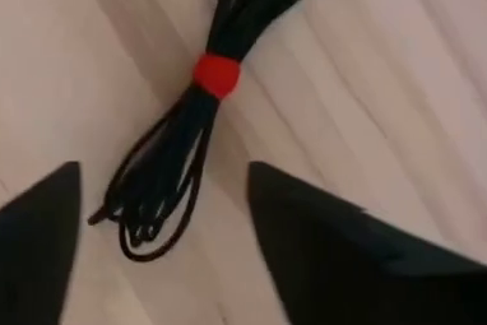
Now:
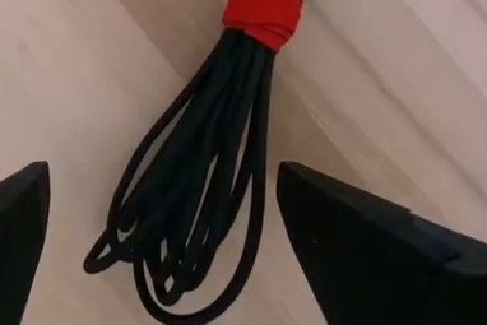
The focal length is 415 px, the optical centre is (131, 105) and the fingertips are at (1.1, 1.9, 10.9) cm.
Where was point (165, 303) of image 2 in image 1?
[133, 246]
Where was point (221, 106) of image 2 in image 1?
[181, 132]
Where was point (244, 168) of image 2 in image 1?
[190, 171]
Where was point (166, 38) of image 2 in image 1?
[147, 69]
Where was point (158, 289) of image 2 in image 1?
[132, 242]
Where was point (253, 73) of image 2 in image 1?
[204, 112]
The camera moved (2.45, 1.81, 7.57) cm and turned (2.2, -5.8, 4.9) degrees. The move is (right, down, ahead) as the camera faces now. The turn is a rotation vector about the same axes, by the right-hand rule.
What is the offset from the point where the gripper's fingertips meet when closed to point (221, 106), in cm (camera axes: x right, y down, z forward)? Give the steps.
In image 1: (181, 132)
Lens distortion: small
Corrected for the turn = (181, 132) rotated by (-2.2, 5.8, -4.9) degrees = (227, 142)
Disparity in y = 142 − 106 = 36 px
Pixels from centre = 142 − 105 = 37 px
Depth = (focal length × move down − pixels from centre × move ahead) / disparity = (415 × 1.81 − 37 × 7.57) / 36 = (751.15 − 280.09) / 36 = 471.06 / 36 = 13.1 cm
Right of the camera = (x − centre x) × depth / focal length = (221 − 131) × 13.1 / 415 = 2.8 cm
Down from the camera = (y − centre y) × depth / focal length = (106 − 105) × 13.1 / 415 = 0.0 cm
Offset = (right, down, depth) − fingertips = (2.8, 0.0, 13.1) − (1.1, 1.9, 10.9) = (1.7, -1.9, 2.2) cm
If I closed now, would that point be between the fingertips? no
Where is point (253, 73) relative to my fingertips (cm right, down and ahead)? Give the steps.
In image 1: (204, 112)
Lens distortion: small
Corrected for the turn = (204, 112) rotated by (-2.2, 5.8, -4.9) degrees = (249, 120)
Disparity in y = 120 − 73 = 47 px
Pixels from centre = 120 − 105 = 15 px
Depth = (focal length × move down − pixels from centre × move ahead) / disparity = (415 × 1.81 − 15 × 7.57) / 47 = (751.15 − 113.55) / 47 = 637.6 / 47 = 13.6 cm
Right of the camera = (x − centre x) × depth / focal length = (253 − 131) × 13.6 / 415 = 4.0 cm
Down from the camera = (y − centre y) × depth / focal length = (73 − 105) × 13.6 / 415 = -1.0 cm
Offset = (right, down, depth) − fingertips = (4.0, -1.0, 13.6) − (1.1, 1.9, 10.9) = (2.9, -2.9, 2.7) cm
If I closed now, would that point be between the fingertips? no
